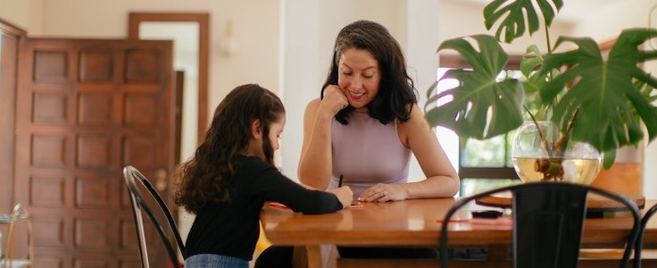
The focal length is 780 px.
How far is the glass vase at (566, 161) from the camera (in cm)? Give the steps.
Endpoints: (511, 154), (601, 154)
Actual span ~ 22.2 cm
Span in pixels = 601 - 511 = 90 px
Depth = focal length * actual span / span in pixels = 780 * 22.2 / 90 = 192.4 cm
